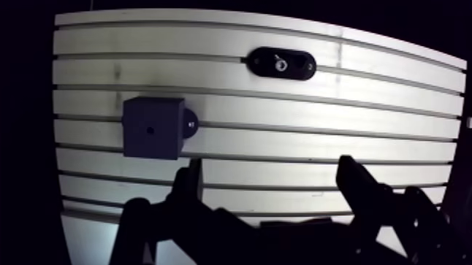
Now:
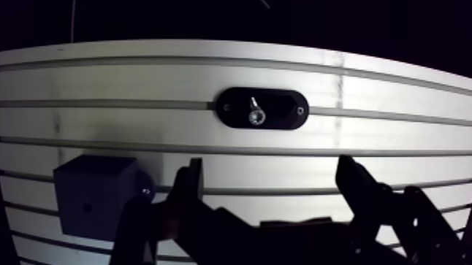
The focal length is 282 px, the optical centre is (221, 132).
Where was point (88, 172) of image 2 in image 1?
[153, 102]
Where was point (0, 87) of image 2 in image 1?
[63, 43]
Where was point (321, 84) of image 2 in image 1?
[325, 49]
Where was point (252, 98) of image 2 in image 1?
[275, 55]
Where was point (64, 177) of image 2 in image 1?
[133, 107]
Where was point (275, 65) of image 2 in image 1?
[291, 33]
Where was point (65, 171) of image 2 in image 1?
[133, 102]
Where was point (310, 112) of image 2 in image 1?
[317, 69]
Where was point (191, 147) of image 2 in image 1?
[227, 90]
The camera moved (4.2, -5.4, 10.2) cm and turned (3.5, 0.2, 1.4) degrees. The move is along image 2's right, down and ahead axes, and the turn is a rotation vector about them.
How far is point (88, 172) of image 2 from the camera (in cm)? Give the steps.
Match in image 1: (153, 102)
Lens distortion: too large to triangulate
Depth by eye ≈ 25.1 cm
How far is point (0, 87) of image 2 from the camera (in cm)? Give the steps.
Match in image 1: (63, 43)
Lens distortion: too large to triangulate
Depth by eye ≈ 29.7 cm
